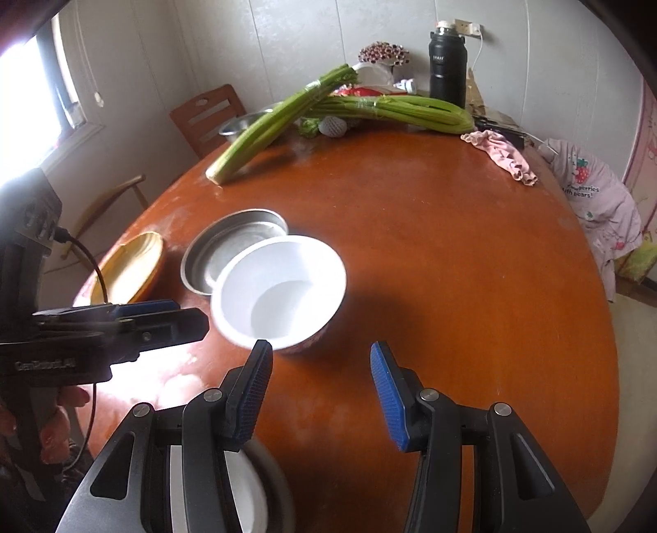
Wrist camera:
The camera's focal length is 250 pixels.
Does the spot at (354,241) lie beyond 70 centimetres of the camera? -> No.
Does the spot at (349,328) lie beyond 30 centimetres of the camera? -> No.
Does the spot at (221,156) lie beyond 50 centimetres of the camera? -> No.
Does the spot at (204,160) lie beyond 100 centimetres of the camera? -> No.
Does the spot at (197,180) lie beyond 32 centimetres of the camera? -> Yes.
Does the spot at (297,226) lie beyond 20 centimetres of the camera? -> Yes.
